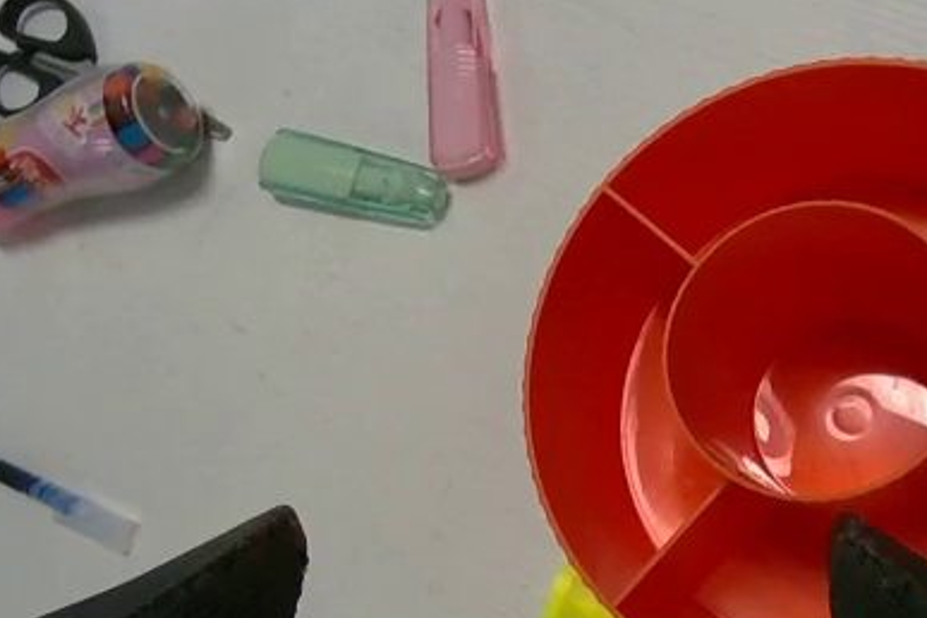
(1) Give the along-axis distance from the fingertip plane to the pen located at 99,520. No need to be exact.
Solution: 5 inches ahead.
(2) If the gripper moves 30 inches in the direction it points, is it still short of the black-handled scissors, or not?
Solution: No
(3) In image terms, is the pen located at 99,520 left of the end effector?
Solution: Yes
